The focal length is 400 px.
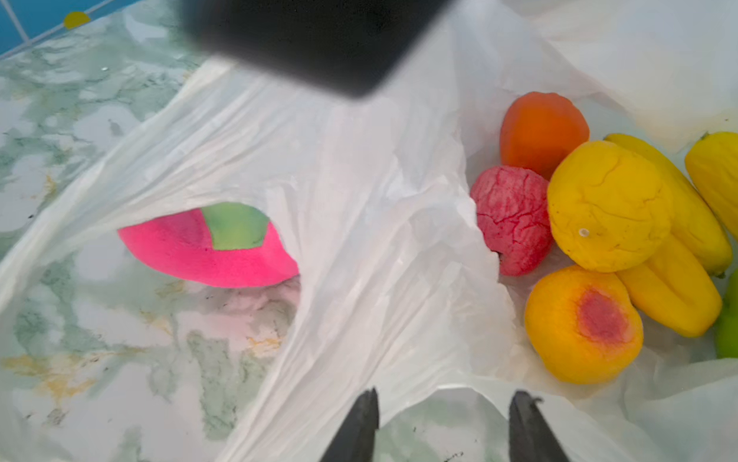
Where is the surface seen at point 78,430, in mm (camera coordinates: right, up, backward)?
(-159, -103, -271)

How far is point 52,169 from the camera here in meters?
0.376

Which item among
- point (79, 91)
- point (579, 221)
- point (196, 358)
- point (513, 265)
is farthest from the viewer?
point (79, 91)

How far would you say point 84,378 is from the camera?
286 millimetres

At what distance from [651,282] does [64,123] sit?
1.619 feet

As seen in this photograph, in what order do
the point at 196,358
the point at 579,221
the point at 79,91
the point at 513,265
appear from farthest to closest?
the point at 79,91
the point at 196,358
the point at 513,265
the point at 579,221

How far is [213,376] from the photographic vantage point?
10.86 inches

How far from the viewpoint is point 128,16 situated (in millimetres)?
489

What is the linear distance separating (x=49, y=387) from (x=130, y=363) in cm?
4.2

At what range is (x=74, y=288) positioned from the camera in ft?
1.041

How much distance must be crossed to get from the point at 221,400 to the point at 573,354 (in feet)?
0.684

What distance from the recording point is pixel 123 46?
459mm

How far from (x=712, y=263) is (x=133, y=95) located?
50.6 centimetres

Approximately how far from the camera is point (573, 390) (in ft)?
0.746

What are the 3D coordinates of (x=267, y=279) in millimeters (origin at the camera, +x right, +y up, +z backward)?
(-62, -27, -276)

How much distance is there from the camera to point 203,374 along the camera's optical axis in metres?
0.277

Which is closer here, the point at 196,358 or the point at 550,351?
the point at 550,351

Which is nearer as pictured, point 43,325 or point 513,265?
point 513,265

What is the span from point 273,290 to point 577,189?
213 millimetres

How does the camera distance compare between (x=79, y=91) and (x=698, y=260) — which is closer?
(x=698, y=260)

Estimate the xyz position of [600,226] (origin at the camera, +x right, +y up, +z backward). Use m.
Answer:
(0.131, 0.002, -0.204)

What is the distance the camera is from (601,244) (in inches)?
8.12

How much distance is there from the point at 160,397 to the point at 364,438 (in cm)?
23.1
